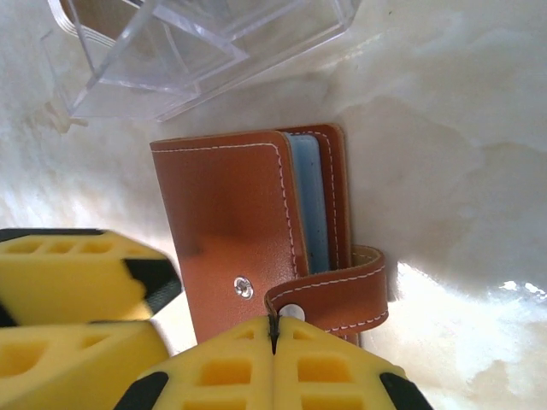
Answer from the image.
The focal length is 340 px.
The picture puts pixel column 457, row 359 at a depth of 105mm.
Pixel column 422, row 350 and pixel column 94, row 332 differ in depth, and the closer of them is pixel column 94, row 332.
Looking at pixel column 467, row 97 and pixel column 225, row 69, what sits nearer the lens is pixel column 467, row 97.
